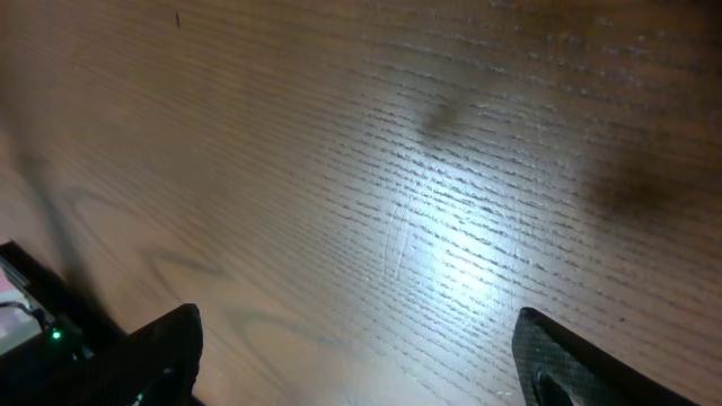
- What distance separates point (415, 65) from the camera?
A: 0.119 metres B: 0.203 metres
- A
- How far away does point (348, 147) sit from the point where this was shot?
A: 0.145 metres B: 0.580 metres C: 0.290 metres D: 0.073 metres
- A
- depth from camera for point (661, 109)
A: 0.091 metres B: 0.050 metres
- A
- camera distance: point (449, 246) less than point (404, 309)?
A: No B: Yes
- B
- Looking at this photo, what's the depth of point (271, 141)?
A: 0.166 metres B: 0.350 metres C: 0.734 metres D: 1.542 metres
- A
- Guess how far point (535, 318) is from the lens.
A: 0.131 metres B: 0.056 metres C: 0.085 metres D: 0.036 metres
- C
